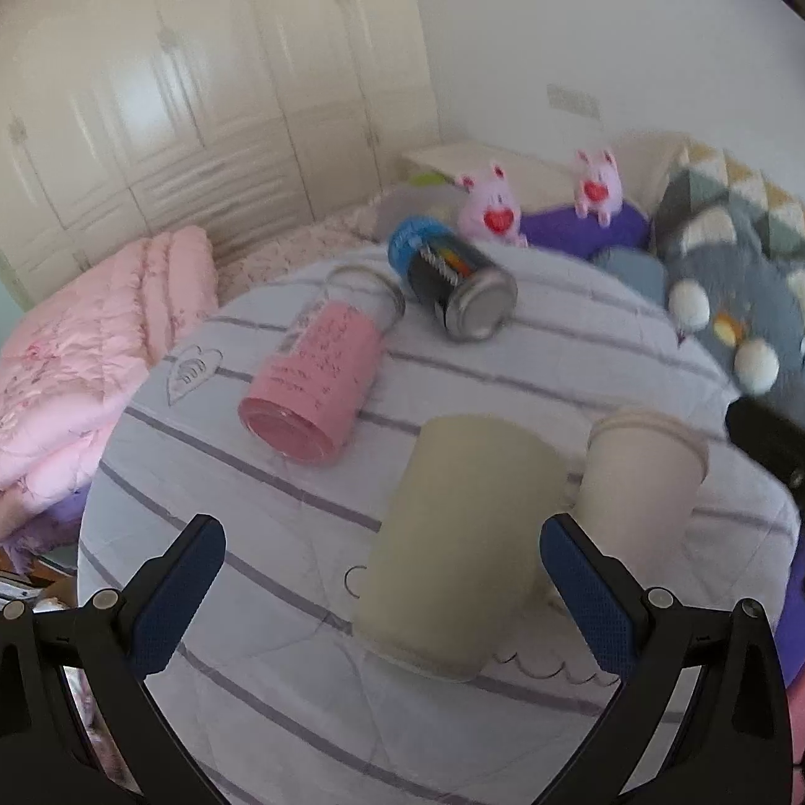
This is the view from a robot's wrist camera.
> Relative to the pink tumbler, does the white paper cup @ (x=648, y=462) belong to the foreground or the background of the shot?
the foreground
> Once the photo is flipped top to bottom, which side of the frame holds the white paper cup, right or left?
right
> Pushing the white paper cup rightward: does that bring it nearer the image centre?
no
